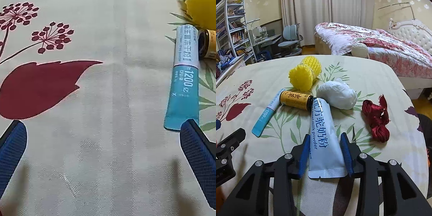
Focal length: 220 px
- What's the distance to point (202,37) from the camera position?
- That's 16.3 cm.
- What's the distance to the teal stick packet at (185,80) from the camera position?
- That's 15.2 cm.
- What's the distance to point (132,94) from the camera position?
- That's 15.7 cm.
- What's the distance to point (164,113) from the camera position?
- That's 14.8 cm.
- What's the distance to point (191,153) from the camera position?
- That's 10.7 cm.
- What's the distance to the cream tablecloth at (103,5) from the camera position?
- That's 21.6 cm.
- How much depth separates point (153,148) from point (76,52)?
- Just about 4.5 cm.
